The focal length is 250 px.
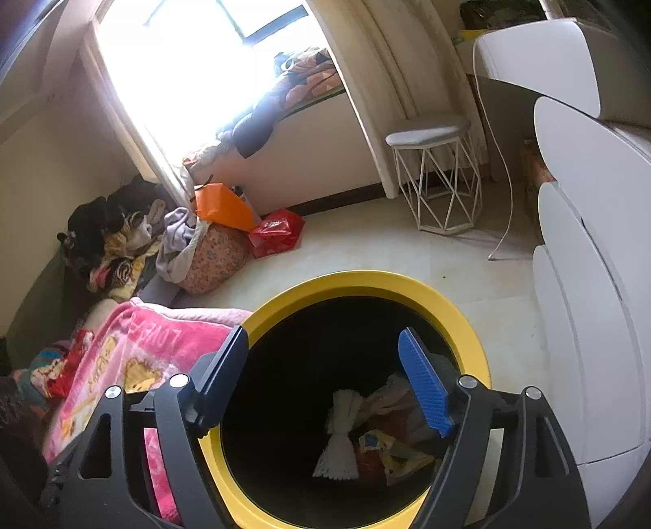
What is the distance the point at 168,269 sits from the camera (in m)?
1.360

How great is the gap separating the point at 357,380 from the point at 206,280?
136.0 cm

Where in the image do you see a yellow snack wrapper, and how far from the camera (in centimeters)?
[391, 448], 25.8 centimeters

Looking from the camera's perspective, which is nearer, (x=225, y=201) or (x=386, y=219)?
(x=386, y=219)

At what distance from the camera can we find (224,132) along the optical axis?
4.478ft

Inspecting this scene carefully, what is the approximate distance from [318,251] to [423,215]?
1.829 ft

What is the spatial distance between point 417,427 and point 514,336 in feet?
1.665

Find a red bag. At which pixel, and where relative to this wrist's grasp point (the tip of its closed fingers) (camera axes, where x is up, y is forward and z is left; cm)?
[277, 232], offset (24.0, 131.2, 27.6)

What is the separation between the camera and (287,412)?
0.285 m

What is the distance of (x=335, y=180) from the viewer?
1.402m

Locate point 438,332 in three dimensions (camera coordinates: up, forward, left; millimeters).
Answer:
(-55, 189, -96)

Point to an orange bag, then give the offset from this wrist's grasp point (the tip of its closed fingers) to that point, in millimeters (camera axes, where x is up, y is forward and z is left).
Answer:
(222, 208), offset (395, 1270, 619)

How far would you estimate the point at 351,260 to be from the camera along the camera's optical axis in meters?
1.131

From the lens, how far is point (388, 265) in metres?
0.998

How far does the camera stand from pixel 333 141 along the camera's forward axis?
3.984 ft

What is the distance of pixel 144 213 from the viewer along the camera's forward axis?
4.803ft

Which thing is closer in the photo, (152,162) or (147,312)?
(147,312)

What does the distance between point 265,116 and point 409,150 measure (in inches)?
31.06

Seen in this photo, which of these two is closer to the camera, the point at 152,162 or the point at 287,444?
the point at 287,444

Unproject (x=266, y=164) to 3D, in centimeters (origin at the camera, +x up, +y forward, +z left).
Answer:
(63.4, 141.7, 35.6)

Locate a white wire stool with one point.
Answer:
(435, 179)
